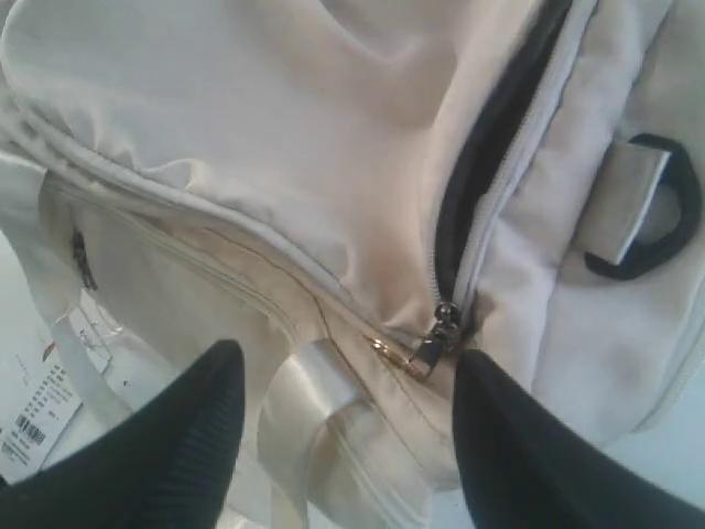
Along the line the hand is pointing, how far ahead of the fingertips does the paper label seen at (x=33, y=423) lie? No need to be exact. 0.24 m.
Report the horizontal and vertical correction that brings the gripper in line with the paper label seen at (x=33, y=423). No need to be exact. Left 0.23 m; down 0.20 m.
